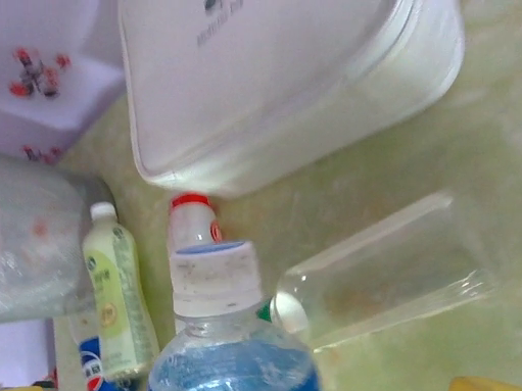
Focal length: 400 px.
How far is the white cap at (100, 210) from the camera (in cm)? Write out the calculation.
True size: about 3.0 cm
Edge pixels: (90, 212), (114, 208)
Size in pixels = sqrt((114 - 90)^2 + (212 - 208)^2) = 24 px
Distance from the camera = focal length * true size / size in pixels = 400 * 3.0 / 24 = 50.0 cm
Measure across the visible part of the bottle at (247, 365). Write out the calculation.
True size: about 5.6 cm
Edge pixels: (153, 365), (314, 365)
Size in pixels = 314 - 153 = 161 px
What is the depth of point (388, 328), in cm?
28.4
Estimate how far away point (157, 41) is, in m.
0.340
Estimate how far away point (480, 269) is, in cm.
24.6
